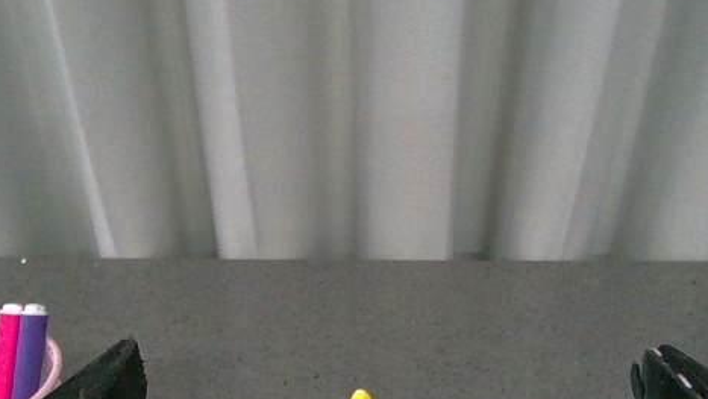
Does the TCP fall short of the purple pen at (34, 323) after 6 inches along its heading?
Answer: yes
How far sideways must you move the gripper to be aligned with the purple pen at (34, 323) (inches)? Reply in plain English.
Answer: 7.6 inches left, roughly.
